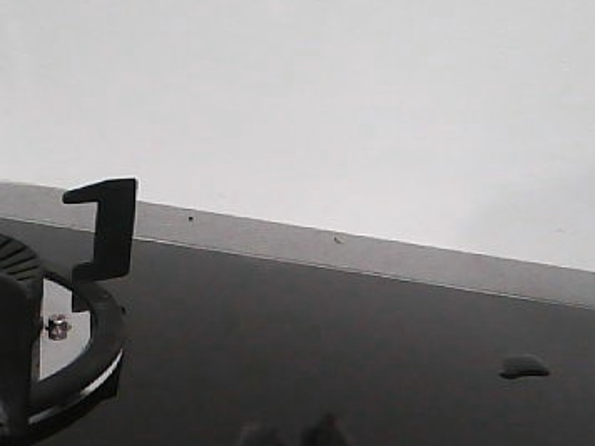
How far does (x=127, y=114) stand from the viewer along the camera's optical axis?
0.57 metres

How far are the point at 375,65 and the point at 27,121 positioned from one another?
242mm

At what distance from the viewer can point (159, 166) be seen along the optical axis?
0.58 metres

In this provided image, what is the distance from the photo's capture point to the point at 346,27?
0.55m

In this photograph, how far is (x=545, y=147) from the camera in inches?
22.32

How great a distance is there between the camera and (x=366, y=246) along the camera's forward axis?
57.0 centimetres

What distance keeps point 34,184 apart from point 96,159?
0.161ft

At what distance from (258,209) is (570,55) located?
234mm

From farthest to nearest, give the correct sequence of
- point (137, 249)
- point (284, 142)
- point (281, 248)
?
point (284, 142) → point (281, 248) → point (137, 249)

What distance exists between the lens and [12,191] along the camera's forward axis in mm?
569

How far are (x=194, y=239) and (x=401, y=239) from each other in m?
0.15

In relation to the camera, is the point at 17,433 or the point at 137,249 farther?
the point at 137,249

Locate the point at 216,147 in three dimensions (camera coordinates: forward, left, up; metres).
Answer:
(0.575, 0.057, 0.052)

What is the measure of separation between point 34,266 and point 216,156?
0.24m

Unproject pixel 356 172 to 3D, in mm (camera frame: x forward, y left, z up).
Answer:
(577, -42, 35)

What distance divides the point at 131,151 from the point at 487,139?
24.7 cm

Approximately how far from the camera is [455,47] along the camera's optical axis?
549 mm

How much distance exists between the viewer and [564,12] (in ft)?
1.77

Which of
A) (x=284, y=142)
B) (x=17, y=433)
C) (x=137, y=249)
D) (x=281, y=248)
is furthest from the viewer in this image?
(x=284, y=142)

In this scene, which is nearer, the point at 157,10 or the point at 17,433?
the point at 17,433

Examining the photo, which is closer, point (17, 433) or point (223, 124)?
point (17, 433)

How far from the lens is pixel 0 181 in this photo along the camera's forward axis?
58.6 cm

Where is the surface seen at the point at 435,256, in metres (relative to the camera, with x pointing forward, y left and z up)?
(0.572, -0.096, -0.023)
